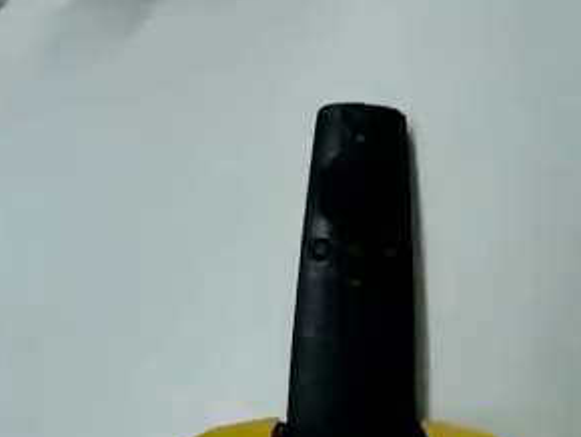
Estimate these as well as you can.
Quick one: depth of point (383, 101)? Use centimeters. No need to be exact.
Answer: I'd estimate 19 centimeters.
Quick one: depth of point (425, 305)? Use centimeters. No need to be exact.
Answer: I'd estimate 15 centimeters.
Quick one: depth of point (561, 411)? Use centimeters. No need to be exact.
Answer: I'd estimate 11 centimeters.
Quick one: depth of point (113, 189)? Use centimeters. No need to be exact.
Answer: I'd estimate 23 centimeters.
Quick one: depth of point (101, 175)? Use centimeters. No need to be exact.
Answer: I'd estimate 24 centimeters.
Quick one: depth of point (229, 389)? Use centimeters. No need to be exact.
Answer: I'd estimate 16 centimeters.
